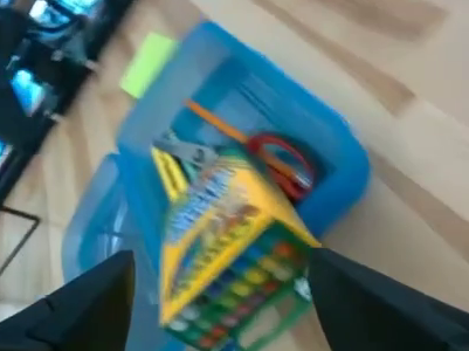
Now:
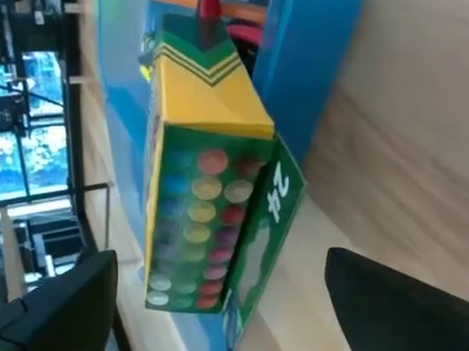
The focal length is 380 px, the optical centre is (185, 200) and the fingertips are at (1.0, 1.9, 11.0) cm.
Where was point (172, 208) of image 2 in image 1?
[239, 265]
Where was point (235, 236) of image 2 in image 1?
[260, 301]
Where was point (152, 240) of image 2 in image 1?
[208, 280]
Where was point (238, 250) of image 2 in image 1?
[255, 311]
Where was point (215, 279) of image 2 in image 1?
[227, 326]
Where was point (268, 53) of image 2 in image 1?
[306, 205]
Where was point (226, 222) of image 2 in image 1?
[264, 289]
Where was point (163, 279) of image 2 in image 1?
[194, 309]
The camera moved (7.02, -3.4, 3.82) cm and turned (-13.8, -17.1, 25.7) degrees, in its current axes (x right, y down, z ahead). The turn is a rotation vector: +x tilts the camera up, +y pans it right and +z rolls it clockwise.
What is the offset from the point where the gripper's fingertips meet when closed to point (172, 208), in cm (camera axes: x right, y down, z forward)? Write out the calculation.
Match in image 1: (239, 265)
Lens distortion: small
With the camera's turn undone = (239, 265) rotated by (13.8, 17.1, -25.7) degrees = (365, 117)
Disparity in x = 365 - 172 = 193 px
Pixels from centre = 365 - 185 = 180 px
Depth = (focal length · move right - pixels from centre · move ahead) / disparity = (380 · 7.02 - 180 · 3.82) / 193 = (2667.6 - 687.6) / 193 = 1980 / 193 = 10.3 cm
Right of the camera = (x - centre x) · depth / focal length = (172 - 185) · 10.3 / 380 = -0.4 cm
Down from the camera = (y - centre y) · depth / focal length = (208 - 200) · 10.3 / 380 = 0.2 cm
From the fingertips = (right, down, depth) - fingertips = (-0.4, 0.2, 10.3) - (1.0, 1.9, 11.0) = (-1.4, -1.7, -0.7) cm
Would closing now pinch that exact spot? no
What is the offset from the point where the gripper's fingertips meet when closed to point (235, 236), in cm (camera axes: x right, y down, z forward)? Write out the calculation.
Match in image 1: (260, 301)
Lens distortion: small
With the camera's turn undone = (260, 301) rotated by (13.8, 17.1, -25.7) degrees = (403, 143)
Disparity in x = 403 - 235 = 168 px
Pixels from centre = 403 - 185 = 218 px
Depth = (focal length · move right - pixels from centre · move ahead) / disparity = (380 · 7.02 - 218 · 3.82) / 168 = (2667.6 - 832.76) / 168 = 1834.84 / 168 = 10.9 cm
Right of the camera = (x - centre x) · depth / focal length = (235 - 185) · 10.9 / 380 = 1.4 cm
Down from the camera = (y - centre y) · depth / focal length = (236 - 200) · 10.9 / 380 = 1.0 cm
From the fingertips = (right, down, depth) - fingertips = (1.4, 1.0, 10.9) - (1.0, 1.9, 11.0) = (0.4, -0.9, -0.1) cm
Would closing now pinch that exact spot? yes
